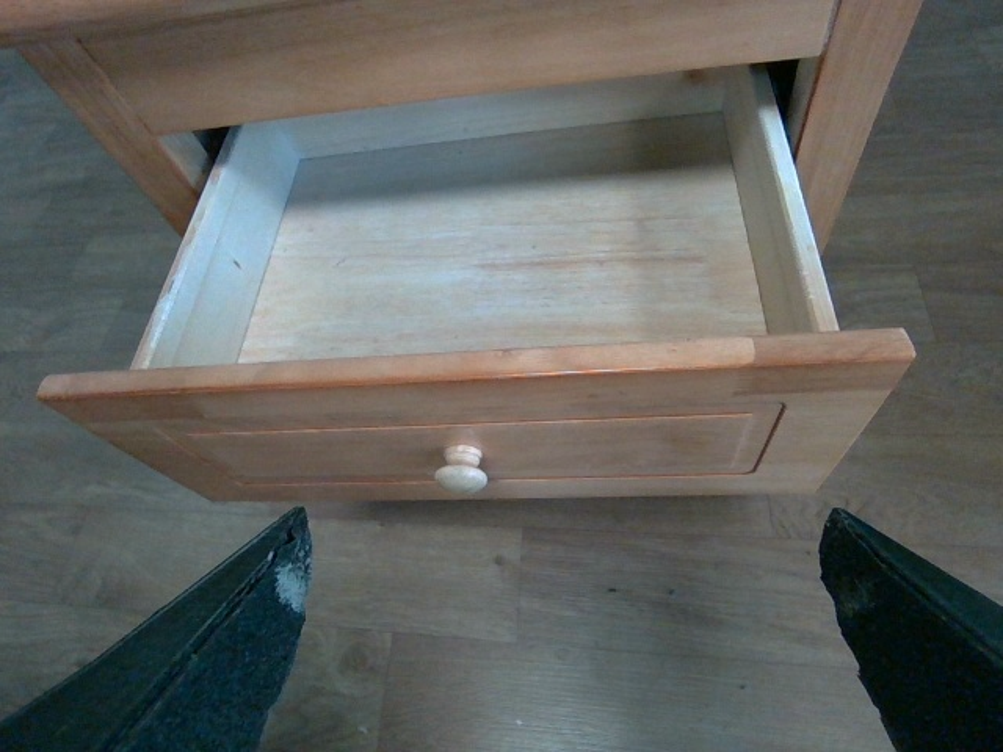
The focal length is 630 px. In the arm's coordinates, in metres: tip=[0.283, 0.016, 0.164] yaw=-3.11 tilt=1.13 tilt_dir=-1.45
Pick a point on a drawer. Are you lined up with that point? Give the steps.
Drawer: pixel (470, 368)
Where the gripper would land if lowered straight down: (624, 750)
Gap right in the picture ≈ -0.040 m
Gap up in the picture ≈ 0.105 m
Picture right, in the arm's axes = (cos(yaw), sin(yaw)) = (cos(-3.11), sin(-3.11)) = (-1.000, -0.032)
Picture up, in the arm's axes = (-sin(yaw), cos(yaw)) = (0.032, -1.000)
Move = gap right * picture right + gap up * picture up = -0.040 * (-1.000, -0.032) + 0.105 * (0.032, -1.000) = (0.043, -0.104) m
New position = tip + move = (0.283, 0.016) + (0.043, -0.104) = (0.326, -0.088) m
Length of the move = sqrt(0.043^2 + (-0.104)^2) = 0.113 m
Lined up (within 0.02 m)? 0.113 >= 0.02, so no
